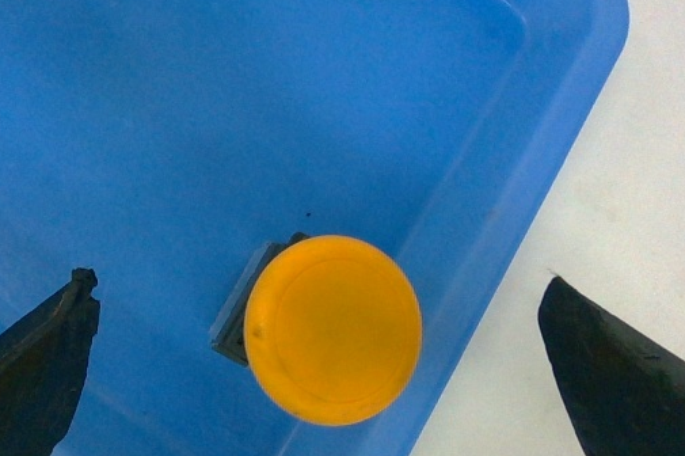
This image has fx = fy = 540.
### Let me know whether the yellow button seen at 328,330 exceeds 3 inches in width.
no

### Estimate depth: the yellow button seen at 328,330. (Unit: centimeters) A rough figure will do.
That's 11 centimeters.

